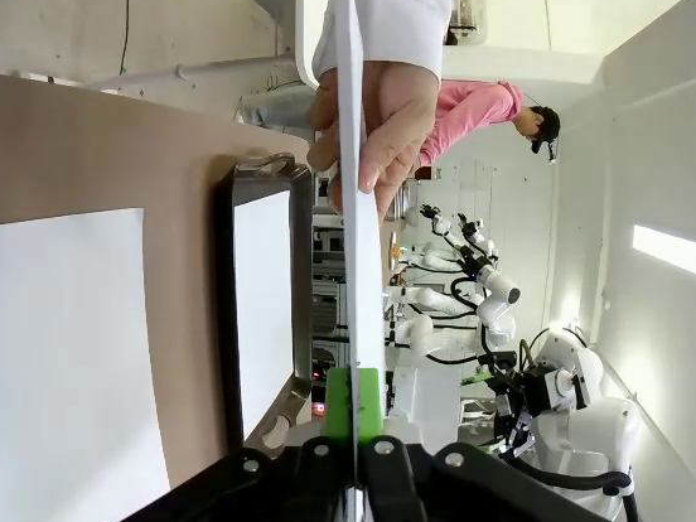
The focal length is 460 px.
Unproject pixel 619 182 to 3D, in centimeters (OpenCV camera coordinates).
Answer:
(225.5, -63.6, 327.8)

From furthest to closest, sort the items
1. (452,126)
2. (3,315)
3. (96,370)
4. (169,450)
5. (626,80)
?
1. (626,80)
2. (452,126)
3. (169,450)
4. (96,370)
5. (3,315)

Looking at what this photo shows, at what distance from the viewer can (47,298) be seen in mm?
238

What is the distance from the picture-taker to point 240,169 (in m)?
0.460

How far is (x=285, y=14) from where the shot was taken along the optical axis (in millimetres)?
2821

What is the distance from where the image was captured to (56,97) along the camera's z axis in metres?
0.229

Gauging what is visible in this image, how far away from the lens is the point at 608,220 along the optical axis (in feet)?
11.696

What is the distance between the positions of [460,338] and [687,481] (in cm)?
174.2

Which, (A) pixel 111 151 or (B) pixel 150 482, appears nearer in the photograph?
(A) pixel 111 151

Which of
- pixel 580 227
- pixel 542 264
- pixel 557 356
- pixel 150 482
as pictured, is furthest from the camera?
pixel 542 264

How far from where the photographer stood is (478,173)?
527.6 cm

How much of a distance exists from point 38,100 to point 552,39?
4.976 meters

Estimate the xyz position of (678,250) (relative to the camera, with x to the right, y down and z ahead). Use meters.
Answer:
(2.121, -0.055, 2.380)

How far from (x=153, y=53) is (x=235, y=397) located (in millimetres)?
1633

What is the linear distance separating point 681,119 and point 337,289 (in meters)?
2.379

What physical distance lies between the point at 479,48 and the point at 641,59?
1382 mm

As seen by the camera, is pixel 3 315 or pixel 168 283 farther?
pixel 168 283

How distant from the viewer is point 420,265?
438.7 cm

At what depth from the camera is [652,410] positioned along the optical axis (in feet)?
8.421

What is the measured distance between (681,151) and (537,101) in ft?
6.474

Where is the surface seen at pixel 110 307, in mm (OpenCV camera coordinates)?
(-173, 35, 302)

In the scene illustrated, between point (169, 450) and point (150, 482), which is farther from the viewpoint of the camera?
point (169, 450)

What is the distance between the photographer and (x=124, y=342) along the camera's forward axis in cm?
31.9
